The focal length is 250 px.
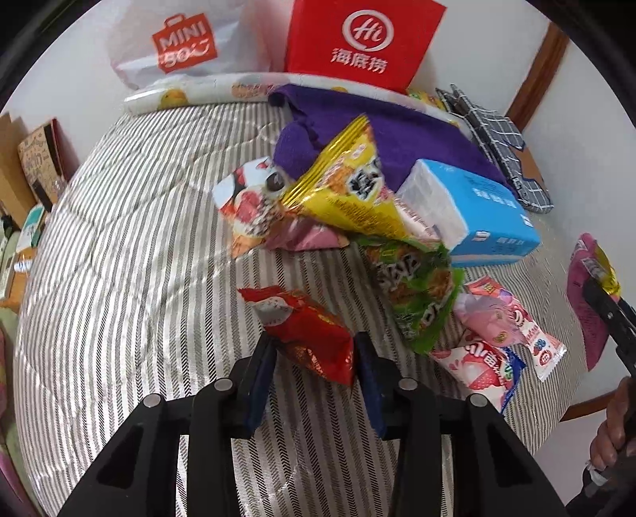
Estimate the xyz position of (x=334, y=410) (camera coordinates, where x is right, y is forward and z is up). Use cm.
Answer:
(1.1, 12.5, -7.7)

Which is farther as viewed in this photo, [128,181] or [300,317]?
[128,181]

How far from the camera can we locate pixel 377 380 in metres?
0.08

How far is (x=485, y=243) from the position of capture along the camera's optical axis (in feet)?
0.53

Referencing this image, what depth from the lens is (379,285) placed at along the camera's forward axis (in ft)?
0.57

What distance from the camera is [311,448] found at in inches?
4.41

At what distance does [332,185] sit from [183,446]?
0.17 metres

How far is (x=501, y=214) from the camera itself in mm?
169

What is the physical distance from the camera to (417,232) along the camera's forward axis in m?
0.15

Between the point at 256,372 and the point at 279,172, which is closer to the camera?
the point at 256,372

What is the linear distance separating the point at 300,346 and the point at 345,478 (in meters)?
0.09

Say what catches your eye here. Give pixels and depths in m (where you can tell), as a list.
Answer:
- purple towel [398, 131]: 0.314 m
- yellow snack bag [350, 187]: 0.130 m
- red paper bag [358, 40]
- small red snack packet [306, 332]: 0.099 m
- blue tissue pack [473, 203]: 0.161 m
- green snack bag [413, 286]: 0.138 m

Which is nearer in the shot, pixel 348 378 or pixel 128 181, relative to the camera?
pixel 348 378

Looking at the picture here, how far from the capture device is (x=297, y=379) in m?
0.13

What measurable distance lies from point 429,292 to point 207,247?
15.1 centimetres

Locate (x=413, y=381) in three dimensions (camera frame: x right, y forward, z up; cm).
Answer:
(3.5, 7.5, -3.7)

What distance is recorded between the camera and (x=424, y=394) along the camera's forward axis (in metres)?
0.07

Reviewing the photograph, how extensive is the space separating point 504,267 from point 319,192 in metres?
0.24
